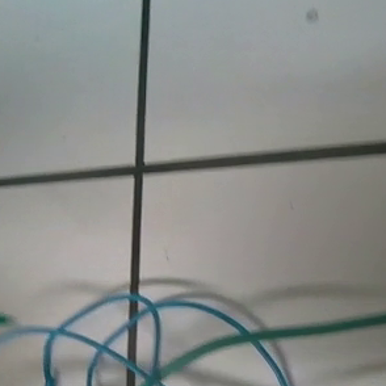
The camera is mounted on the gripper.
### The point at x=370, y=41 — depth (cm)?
14.3 cm

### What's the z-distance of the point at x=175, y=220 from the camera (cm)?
17.1 cm

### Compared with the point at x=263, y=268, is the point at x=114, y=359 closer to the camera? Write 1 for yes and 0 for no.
0

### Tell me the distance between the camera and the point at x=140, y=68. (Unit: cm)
18.9 cm

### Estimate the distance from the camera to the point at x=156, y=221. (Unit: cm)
17.5 cm

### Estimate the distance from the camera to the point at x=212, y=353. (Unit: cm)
15.6 cm

